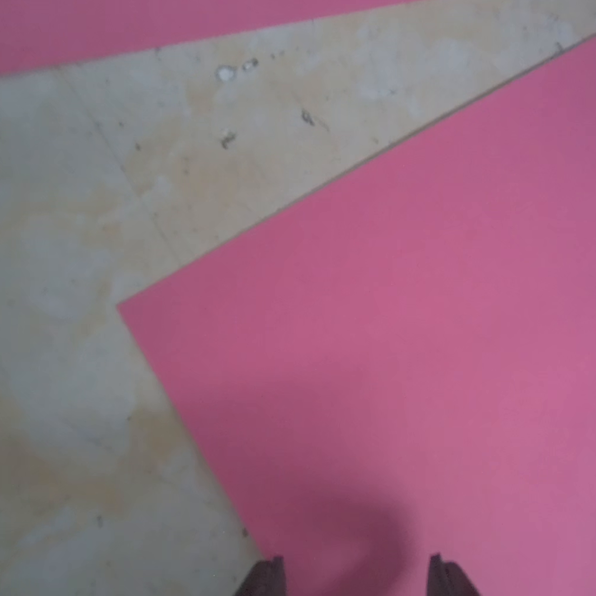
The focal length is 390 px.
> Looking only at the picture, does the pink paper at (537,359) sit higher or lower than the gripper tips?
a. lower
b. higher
b
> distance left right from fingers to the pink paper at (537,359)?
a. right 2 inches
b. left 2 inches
a
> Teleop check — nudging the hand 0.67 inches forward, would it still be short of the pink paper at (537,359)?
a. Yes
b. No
a
